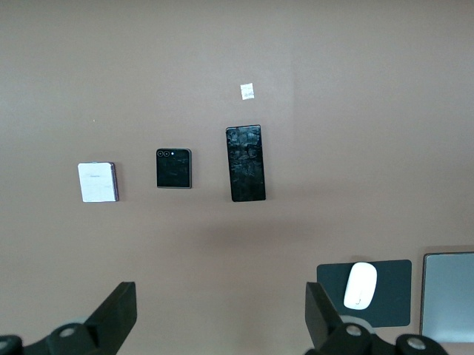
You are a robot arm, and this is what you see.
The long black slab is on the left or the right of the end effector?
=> right
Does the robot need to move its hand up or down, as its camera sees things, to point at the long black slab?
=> up
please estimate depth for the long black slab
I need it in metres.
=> 0.596 m
